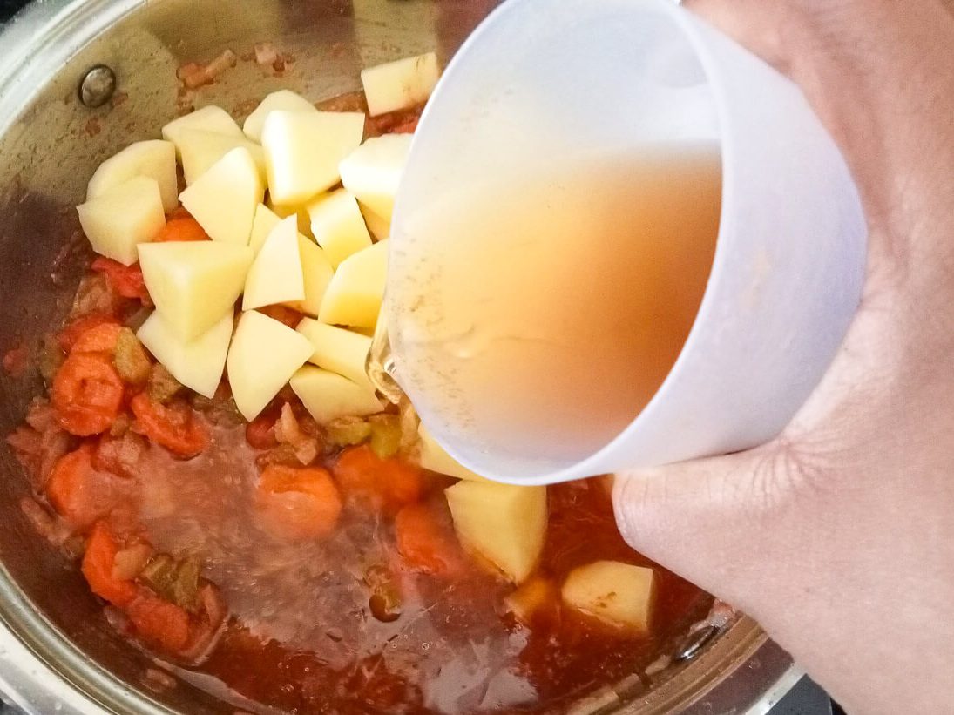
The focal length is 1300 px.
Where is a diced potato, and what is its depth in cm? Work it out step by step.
Position in the image: (193, 282)
Opposite edges: (149, 291), (247, 271)
Size in pixels = √((247 − 149)² + (291 − 271)²) = 100 px
Real size ≈ 2.5 cm
Distance from the camera = focal length × real size ÷ size in pixels = 1300 × 2.5 ÷ 100 = 32.5 cm
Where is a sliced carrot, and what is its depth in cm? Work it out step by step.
Position in the image: (378, 479)
Opposite edges: (334, 463), (420, 494)
Size in pixels = √((420 − 334)² + (494 − 463)²) = 91 px
Real size ≈ 2.4 cm
Distance from the camera = focal length × real size ÷ size in pixels = 1300 × 2.4 ÷ 91 = 34.3 cm
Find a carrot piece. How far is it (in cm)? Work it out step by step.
Position in the image: (299, 502)
Opposite edges: (259, 486), (338, 517)
Size in pixels = √((338 − 259)² + (517 − 486)²) = 85 px
Real size ≈ 2.2 cm
Distance from the camera = focal length × real size ÷ size in pixels = 1300 × 2.2 ÷ 85 = 33.6 cm
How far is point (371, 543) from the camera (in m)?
0.337
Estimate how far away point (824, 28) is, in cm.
23.1
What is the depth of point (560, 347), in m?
0.255
